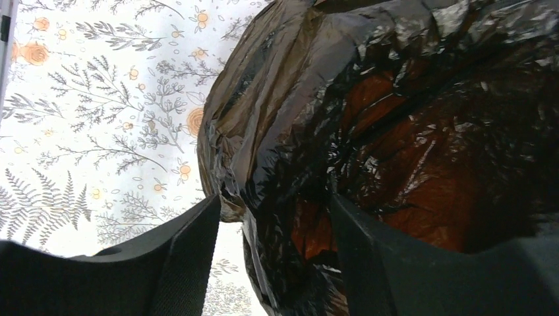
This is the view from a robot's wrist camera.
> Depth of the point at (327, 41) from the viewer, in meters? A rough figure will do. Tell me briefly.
Approximately 0.15 m.
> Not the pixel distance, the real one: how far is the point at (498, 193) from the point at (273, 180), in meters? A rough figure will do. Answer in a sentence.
They're about 0.23 m apart.
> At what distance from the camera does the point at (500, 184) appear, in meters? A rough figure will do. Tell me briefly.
Maybe 0.25 m.
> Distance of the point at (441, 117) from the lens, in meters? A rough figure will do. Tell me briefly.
Roughly 0.25 m.
